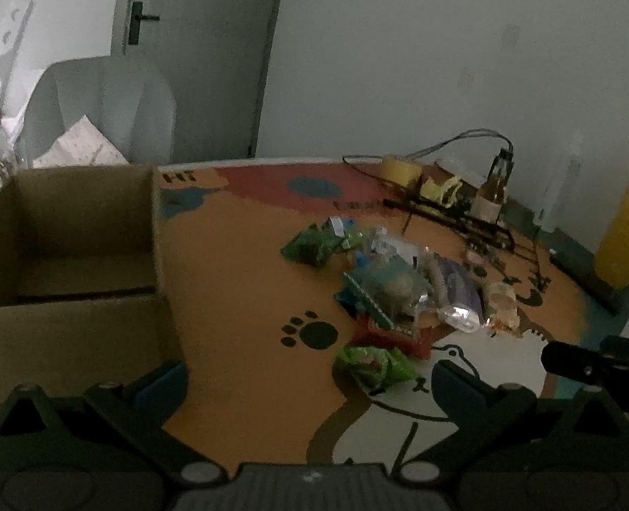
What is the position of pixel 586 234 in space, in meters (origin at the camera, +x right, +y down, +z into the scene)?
(0.649, -0.058, 0.723)

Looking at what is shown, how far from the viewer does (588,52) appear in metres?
0.610

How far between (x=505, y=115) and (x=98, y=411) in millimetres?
1056

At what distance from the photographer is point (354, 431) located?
0.816 ft

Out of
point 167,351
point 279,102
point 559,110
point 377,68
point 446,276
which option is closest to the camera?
point 167,351

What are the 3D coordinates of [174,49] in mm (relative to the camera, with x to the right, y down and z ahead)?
(-724, -1088, 1649)

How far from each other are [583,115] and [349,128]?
0.929 meters

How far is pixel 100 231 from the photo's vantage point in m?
0.337

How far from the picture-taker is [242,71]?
191.7 centimetres

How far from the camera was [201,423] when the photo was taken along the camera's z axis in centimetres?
23.0

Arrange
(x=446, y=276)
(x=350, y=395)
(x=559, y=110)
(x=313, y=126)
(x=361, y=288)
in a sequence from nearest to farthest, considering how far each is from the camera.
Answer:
(x=350, y=395), (x=361, y=288), (x=446, y=276), (x=559, y=110), (x=313, y=126)

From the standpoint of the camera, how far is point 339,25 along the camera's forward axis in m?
1.379

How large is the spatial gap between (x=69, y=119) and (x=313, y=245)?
955 millimetres

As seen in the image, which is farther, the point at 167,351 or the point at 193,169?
the point at 193,169

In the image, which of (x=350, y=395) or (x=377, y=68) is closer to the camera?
(x=350, y=395)

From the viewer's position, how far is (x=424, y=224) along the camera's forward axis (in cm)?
58.0

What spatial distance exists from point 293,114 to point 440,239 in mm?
1460

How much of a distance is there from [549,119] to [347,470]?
98.4 cm

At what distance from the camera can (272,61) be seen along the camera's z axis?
1.912 meters

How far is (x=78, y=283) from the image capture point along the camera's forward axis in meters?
0.305

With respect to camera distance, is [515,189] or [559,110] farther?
[515,189]

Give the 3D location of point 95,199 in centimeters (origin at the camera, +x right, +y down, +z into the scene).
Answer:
(-21.4, -5.7, 31.9)

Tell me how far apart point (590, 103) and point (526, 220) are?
0.345 meters
